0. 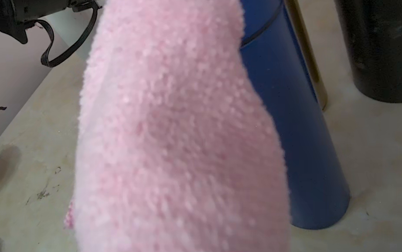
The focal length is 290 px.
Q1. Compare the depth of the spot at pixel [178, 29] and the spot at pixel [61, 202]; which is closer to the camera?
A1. spot at pixel [178, 29]

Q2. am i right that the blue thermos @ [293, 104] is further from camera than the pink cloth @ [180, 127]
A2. yes

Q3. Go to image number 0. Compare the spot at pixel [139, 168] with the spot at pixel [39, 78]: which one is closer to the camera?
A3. spot at pixel [139, 168]

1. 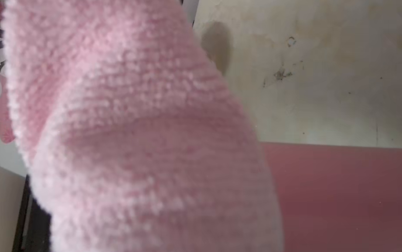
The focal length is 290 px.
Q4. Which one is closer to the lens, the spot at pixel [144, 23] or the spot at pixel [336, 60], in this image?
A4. spot at pixel [144, 23]

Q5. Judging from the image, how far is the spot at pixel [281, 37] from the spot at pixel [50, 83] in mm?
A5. 392

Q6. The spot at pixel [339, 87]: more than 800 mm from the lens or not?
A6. no

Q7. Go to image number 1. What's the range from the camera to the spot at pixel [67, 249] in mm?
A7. 55

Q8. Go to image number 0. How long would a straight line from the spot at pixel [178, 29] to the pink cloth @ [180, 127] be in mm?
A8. 20

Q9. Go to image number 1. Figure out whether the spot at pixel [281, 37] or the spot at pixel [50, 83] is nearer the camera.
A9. spot at pixel [50, 83]

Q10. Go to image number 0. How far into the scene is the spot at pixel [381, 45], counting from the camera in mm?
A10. 273

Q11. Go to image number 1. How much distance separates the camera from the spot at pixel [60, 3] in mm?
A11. 51

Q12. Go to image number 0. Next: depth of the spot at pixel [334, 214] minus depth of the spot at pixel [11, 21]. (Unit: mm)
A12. 75

